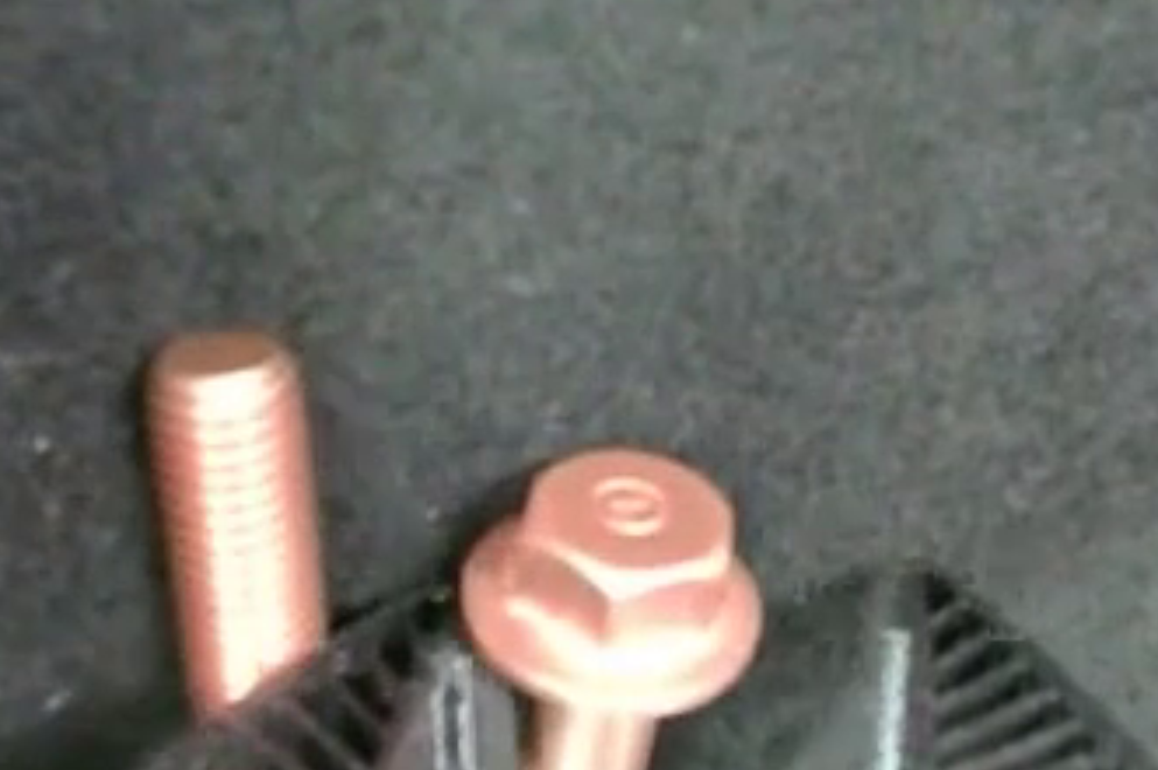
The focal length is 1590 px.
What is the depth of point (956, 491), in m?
0.13
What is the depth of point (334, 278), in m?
0.10
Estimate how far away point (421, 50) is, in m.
0.10
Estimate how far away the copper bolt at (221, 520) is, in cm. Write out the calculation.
Real size ≈ 1.1 cm
Opposite edges: (161, 528), (317, 508)
Apparent size = √((317 - 161)² + (528 - 508)²) = 157 px
Distance from the camera = focal length × real size / apparent size = 1590 × 1.1 / 157 = 11.1 cm
